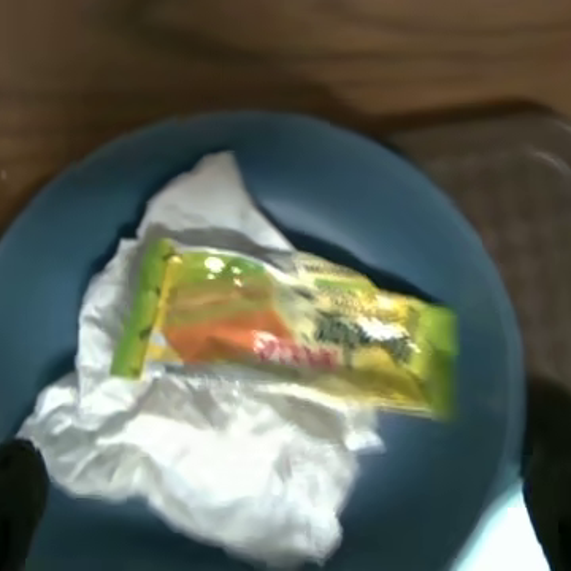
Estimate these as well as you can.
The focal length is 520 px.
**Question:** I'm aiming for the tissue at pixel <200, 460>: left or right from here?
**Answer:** left

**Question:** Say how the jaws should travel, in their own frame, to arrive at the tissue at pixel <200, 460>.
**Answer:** left: 32 millimeters; down: 78 millimeters; forward: 80 millimeters

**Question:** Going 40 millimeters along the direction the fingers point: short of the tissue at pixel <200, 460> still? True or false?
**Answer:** true

